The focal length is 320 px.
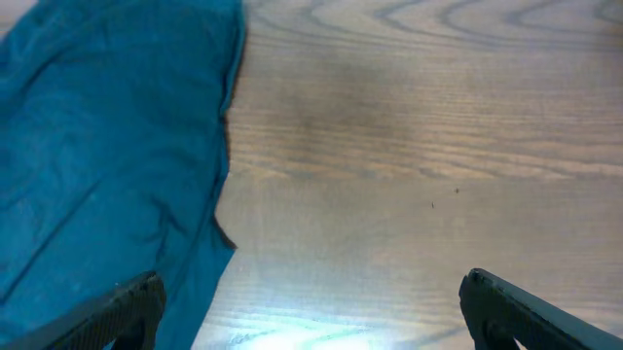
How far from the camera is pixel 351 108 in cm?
43.2

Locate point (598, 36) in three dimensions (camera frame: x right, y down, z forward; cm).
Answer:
(42.2, -20.7, 46.5)

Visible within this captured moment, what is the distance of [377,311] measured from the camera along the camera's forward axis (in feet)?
1.216

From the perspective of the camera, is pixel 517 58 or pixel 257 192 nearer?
pixel 257 192

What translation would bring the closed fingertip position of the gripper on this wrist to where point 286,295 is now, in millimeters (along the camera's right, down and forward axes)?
(-32, 108, 278)

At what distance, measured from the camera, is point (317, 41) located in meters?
0.457

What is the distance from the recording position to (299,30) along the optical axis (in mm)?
460

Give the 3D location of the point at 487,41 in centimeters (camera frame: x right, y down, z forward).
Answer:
(25.5, -19.8, 46.1)

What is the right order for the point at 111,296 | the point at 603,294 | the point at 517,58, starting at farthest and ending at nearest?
1. the point at 517,58
2. the point at 603,294
3. the point at 111,296

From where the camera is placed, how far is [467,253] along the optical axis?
0.388 meters

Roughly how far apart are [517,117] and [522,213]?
0.134 metres

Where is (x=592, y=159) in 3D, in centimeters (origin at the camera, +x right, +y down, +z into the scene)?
(37.3, -2.1, 41.9)

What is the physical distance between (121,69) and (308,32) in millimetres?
251

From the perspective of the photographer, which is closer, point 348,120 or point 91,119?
point 91,119

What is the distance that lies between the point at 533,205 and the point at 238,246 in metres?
0.379

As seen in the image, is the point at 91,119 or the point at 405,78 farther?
the point at 405,78

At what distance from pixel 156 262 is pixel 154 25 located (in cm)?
28.8

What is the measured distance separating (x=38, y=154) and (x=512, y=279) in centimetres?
55.4

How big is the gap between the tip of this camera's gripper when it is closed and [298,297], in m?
0.299

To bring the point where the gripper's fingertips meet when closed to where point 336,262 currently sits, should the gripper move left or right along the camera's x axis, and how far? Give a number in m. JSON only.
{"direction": "right", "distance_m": 0.028}

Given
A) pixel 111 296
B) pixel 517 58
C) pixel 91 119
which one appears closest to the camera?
pixel 111 296

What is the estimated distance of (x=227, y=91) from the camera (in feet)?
1.320

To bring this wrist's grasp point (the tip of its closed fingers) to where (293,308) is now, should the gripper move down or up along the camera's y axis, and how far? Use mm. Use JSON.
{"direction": "down", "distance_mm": 123}

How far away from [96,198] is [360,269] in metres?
0.301

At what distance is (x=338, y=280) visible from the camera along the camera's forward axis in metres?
0.378

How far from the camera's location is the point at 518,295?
0.076 meters

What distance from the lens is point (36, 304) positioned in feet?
1.054
